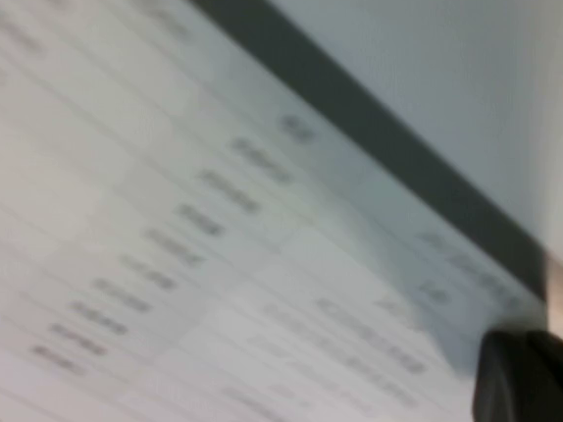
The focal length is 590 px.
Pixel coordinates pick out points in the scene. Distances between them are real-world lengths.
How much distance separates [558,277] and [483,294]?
0.049ft

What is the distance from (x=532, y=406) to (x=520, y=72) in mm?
52

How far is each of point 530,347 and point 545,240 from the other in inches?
0.79

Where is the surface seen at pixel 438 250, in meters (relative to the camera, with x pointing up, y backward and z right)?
(-0.007, -0.110, 0.029)

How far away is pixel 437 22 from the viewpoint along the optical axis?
0.093 meters

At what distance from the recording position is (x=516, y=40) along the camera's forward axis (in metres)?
0.095

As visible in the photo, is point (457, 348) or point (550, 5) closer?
point (550, 5)

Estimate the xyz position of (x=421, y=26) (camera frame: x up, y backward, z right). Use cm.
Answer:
(2.9, -9.3, 2.2)

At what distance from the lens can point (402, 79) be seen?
0.097 meters

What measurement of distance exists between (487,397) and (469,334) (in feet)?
0.051

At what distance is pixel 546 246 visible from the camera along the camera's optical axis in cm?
11.2

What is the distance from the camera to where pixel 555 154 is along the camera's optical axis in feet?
0.344

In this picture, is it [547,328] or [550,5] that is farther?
[547,328]

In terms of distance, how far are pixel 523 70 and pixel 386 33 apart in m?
0.023

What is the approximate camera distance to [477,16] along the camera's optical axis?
9.2cm

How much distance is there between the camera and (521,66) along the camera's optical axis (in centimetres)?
9.7

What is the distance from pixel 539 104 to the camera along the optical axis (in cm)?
10.0

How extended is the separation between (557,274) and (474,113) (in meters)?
0.039

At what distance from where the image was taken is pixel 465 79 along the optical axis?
97 mm

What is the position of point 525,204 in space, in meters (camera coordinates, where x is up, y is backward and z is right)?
(0.001, -0.107, 0.044)
